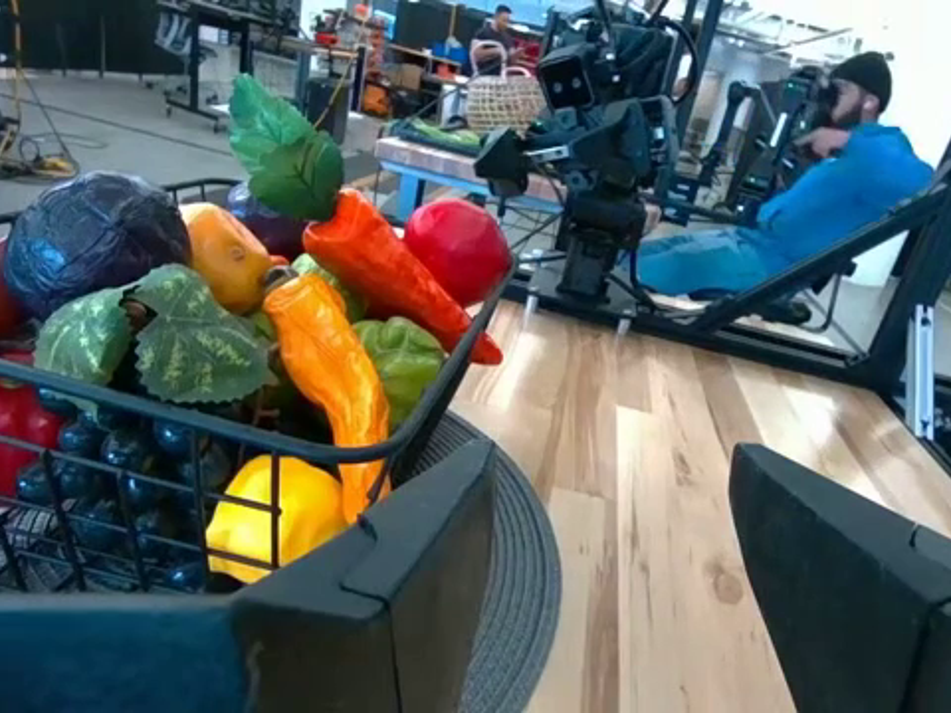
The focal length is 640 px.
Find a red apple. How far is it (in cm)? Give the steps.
Pixel: (454, 238)
Edges: (425, 204), (496, 284)
Size in the image = √((496 - 425)² + (284 - 204)²) = 107 px
True size ≈ 6.2 cm
Distance = focal length × true size / size in the image = 640 × 6.2 / 107 = 37.1 cm
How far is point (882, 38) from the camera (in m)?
3.891
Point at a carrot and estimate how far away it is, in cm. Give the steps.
Pixel: (353, 244)
Edges: (368, 298), (412, 255)
Size in the image = √((412 - 368)² + (298 - 255)²) = 62 px
True size ≈ 3.1 cm
Distance = focal length × true size / size in the image = 640 × 3.1 / 62 = 32.0 cm
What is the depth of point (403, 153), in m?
1.490
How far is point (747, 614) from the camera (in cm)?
34.9
